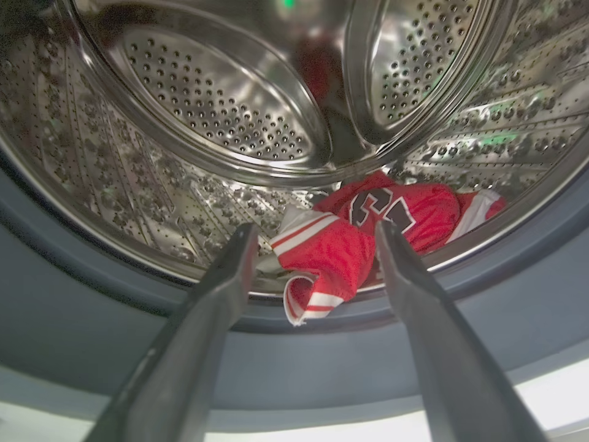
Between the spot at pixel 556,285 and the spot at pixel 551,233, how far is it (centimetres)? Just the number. 4.1
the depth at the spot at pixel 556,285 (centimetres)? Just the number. 17.5
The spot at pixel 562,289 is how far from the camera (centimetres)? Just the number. 17.1
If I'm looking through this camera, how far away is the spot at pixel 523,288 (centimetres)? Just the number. 18.9
